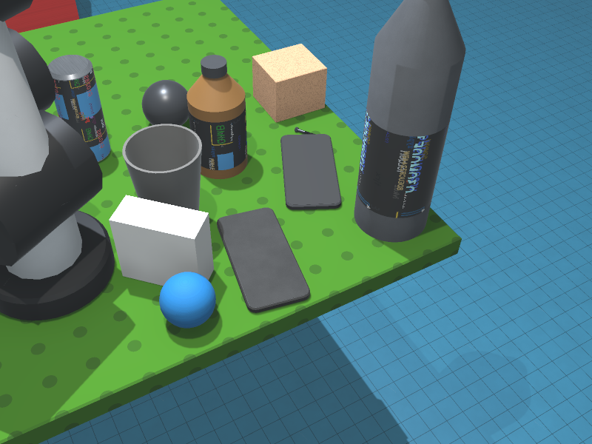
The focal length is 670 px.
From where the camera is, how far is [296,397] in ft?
5.02

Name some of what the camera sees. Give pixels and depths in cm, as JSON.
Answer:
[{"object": "ball", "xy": [187, 300], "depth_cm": 64.9}, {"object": "phone", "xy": [262, 260], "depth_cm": 74.4}]

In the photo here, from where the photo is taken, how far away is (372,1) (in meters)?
2.90

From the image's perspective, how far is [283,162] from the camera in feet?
2.84

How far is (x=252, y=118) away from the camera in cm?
94.4

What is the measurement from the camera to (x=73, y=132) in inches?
25.17

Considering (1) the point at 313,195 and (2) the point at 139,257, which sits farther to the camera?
(1) the point at 313,195

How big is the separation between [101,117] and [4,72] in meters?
0.29

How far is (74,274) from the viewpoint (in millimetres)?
688

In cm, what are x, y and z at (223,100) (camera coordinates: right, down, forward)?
(-8.4, -14.2, 77.7)

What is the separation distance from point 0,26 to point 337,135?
487mm

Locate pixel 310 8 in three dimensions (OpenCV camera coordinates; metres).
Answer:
(0.061, -0.909, 2.842)

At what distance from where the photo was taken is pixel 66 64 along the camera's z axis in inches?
30.99

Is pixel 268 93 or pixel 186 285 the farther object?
pixel 268 93

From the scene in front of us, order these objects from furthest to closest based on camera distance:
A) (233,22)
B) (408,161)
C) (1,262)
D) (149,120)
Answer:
(233,22), (149,120), (408,161), (1,262)

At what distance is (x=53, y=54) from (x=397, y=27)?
64.7 centimetres

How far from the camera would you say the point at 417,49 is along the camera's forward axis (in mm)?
611

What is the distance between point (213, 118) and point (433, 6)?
0.30m
